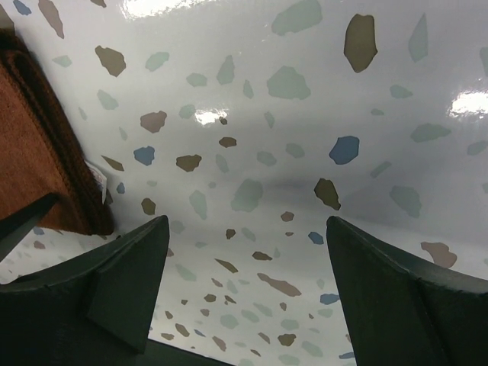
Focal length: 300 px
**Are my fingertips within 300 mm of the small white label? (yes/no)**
Yes.

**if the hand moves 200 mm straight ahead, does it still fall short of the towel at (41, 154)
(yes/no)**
No.

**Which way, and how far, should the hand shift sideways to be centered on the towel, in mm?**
Left by 143 mm.

